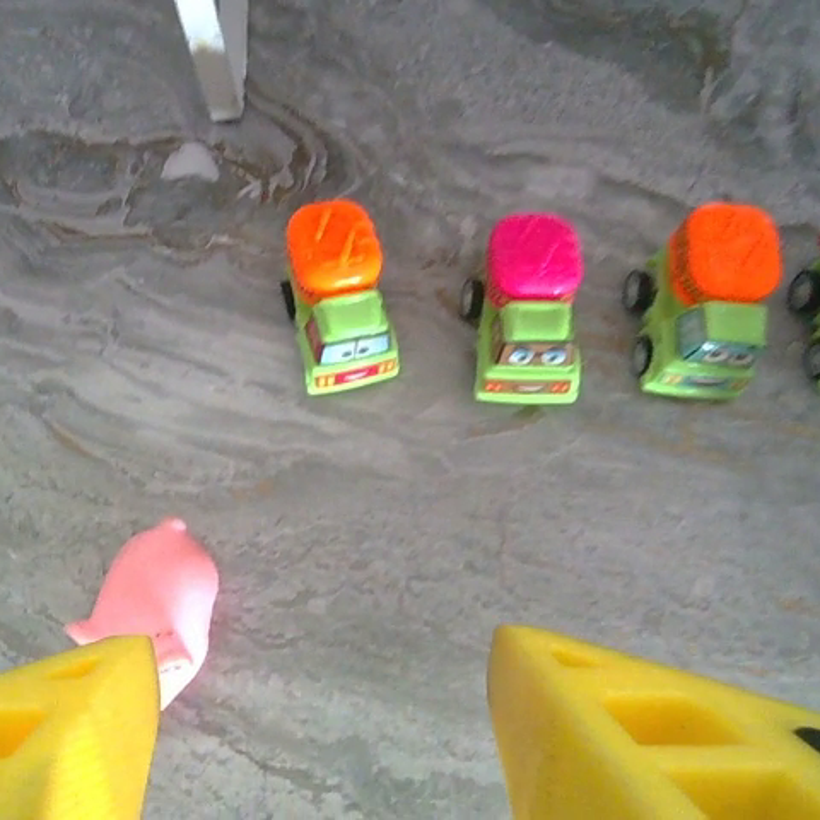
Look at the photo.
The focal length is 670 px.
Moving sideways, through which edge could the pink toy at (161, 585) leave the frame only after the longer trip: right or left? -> right
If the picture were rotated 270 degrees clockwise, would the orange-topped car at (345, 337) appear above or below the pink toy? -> above
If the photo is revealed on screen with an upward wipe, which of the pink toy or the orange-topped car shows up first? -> the pink toy
